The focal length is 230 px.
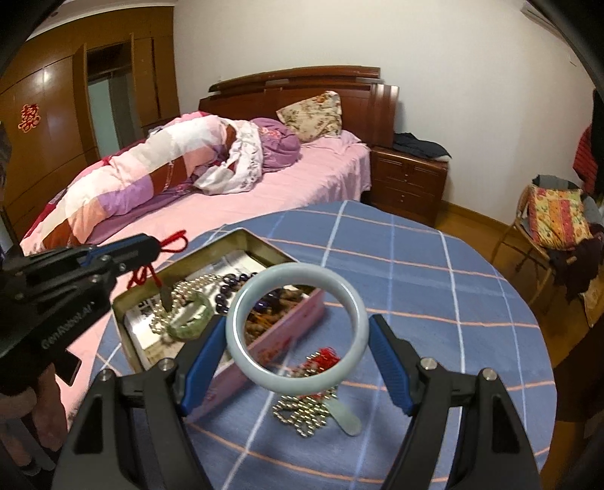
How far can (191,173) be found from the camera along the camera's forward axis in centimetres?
87.4

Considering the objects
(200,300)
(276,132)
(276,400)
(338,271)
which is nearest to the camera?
(276,400)

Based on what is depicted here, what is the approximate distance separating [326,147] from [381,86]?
26.05 inches

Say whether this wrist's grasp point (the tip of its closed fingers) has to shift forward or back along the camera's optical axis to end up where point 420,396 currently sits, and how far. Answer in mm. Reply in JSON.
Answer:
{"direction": "back", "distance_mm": 70}

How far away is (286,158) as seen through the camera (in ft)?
3.517

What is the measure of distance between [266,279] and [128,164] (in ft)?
2.984

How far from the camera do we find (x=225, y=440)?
14.5 cm

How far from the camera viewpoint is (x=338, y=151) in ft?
4.224

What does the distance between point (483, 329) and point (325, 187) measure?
858mm

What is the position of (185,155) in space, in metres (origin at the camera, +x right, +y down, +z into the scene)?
(-0.427, -0.402, 0.775)

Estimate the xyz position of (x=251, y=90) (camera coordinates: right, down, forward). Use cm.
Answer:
(-39.3, -154.5, 170.6)

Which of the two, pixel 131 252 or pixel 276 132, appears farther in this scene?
pixel 276 132

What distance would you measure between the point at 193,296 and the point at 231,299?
1.82 inches

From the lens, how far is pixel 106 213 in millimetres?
643

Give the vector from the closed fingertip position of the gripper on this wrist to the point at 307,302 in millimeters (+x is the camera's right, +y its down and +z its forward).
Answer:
(11, 5, 80)

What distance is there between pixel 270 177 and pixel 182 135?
1.413 ft

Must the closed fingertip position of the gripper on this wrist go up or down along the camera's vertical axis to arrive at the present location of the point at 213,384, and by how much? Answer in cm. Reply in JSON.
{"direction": "down", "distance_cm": 6.2}

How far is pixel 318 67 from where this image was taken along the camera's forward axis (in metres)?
1.361

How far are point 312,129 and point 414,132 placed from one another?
2.695 ft

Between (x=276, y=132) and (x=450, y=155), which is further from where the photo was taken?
(x=450, y=155)

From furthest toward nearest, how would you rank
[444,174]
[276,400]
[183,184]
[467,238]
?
[467,238], [444,174], [183,184], [276,400]

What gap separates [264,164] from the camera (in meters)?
1.016

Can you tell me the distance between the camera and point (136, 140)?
84.78 inches

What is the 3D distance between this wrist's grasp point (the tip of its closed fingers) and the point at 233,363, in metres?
0.073

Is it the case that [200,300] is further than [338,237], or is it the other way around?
[338,237]

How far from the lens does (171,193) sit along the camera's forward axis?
2.744 feet

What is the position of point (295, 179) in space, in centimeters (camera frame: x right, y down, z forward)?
(0.5, -33.8, 95.9)
